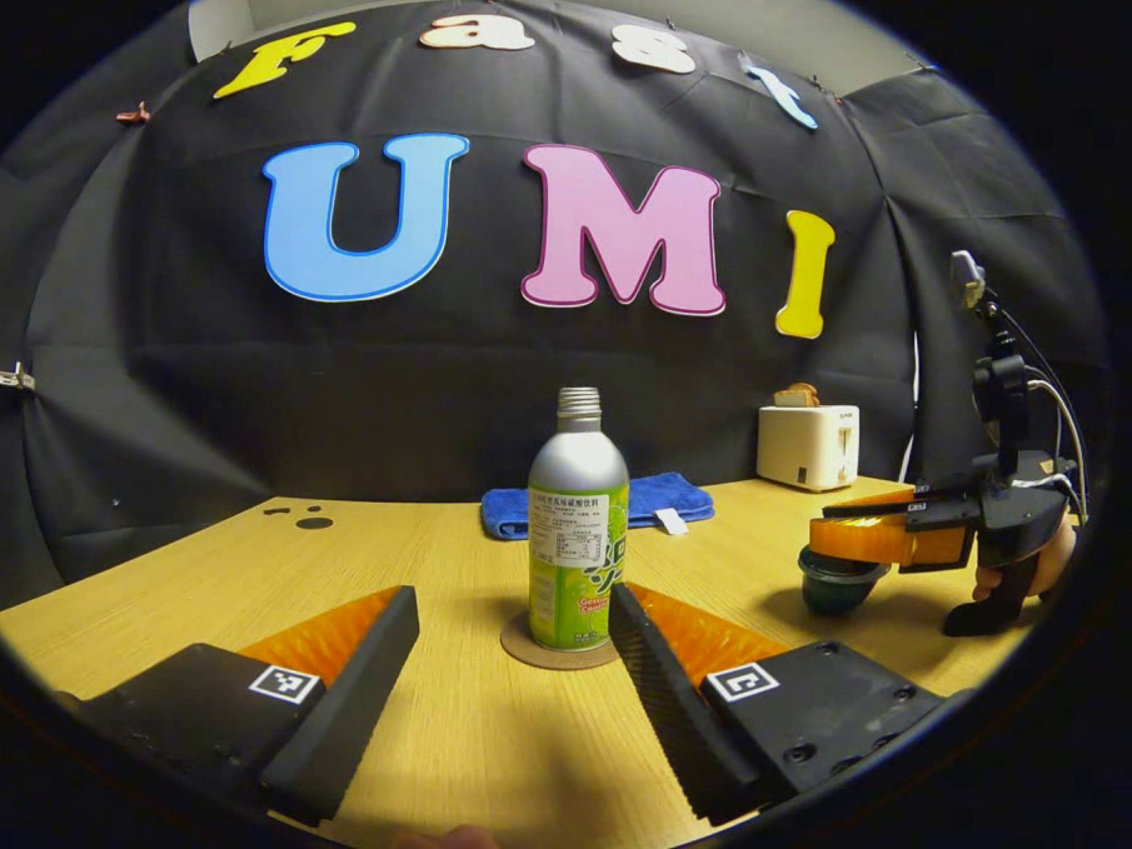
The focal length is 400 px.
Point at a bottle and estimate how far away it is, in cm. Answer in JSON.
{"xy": [577, 472], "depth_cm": 20.2}
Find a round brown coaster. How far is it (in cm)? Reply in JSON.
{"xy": [527, 650], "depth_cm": 21.5}
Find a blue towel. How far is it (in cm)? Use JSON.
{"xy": [666, 490], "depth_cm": 57.5}
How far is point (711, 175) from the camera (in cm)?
51.5
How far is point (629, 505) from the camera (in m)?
0.533
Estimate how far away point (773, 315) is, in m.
0.586
